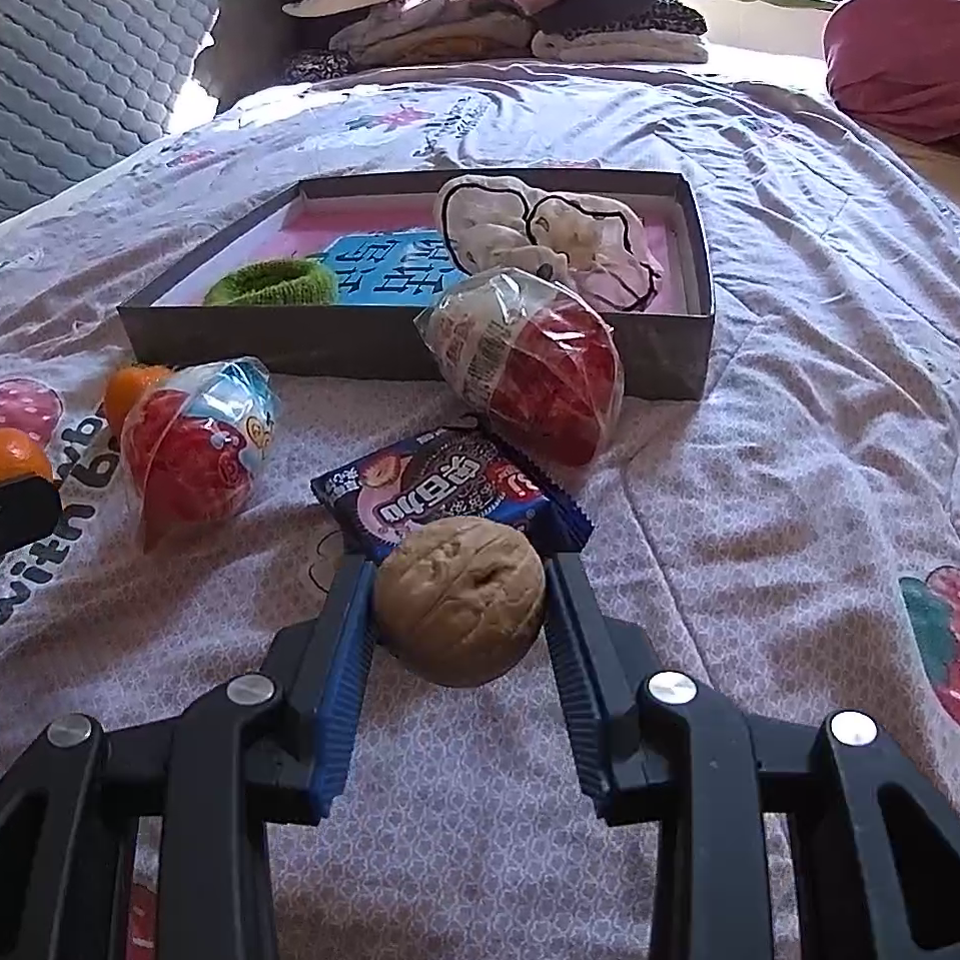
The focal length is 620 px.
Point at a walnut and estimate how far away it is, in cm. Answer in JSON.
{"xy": [460, 592], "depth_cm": 10.4}
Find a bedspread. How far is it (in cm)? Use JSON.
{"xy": [906, 442], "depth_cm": 20.0}
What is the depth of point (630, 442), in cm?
21.8
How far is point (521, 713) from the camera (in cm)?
14.7
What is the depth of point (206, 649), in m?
0.166
